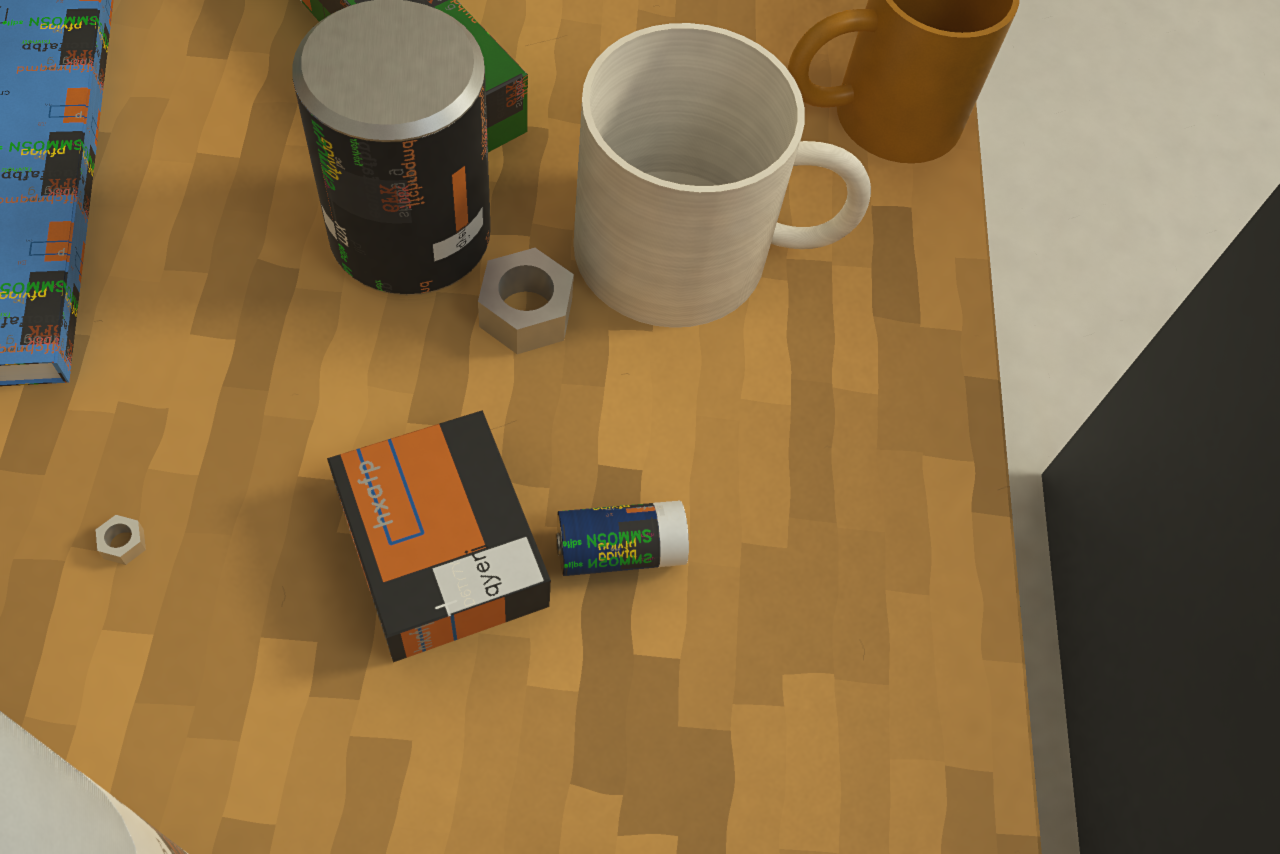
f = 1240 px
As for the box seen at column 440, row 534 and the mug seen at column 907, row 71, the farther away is the mug.
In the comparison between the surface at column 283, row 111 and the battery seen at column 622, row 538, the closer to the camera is the battery seen at column 622, row 538.
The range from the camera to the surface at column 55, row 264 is 53.3 cm.
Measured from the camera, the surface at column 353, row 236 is 52.6 cm away.
